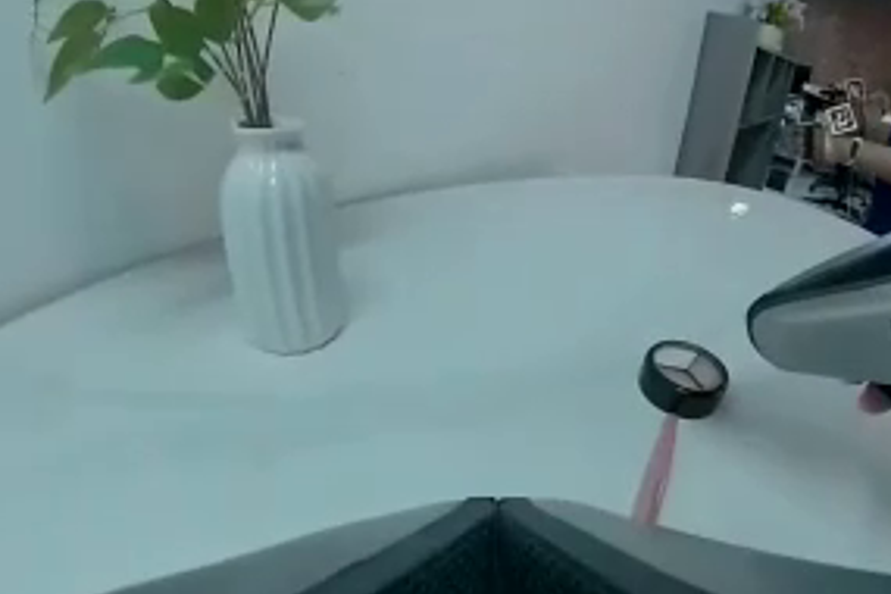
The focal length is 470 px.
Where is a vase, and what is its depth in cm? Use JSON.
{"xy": [276, 214], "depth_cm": 21.7}
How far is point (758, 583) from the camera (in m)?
0.067
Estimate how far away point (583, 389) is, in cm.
25.5
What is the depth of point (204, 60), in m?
0.203
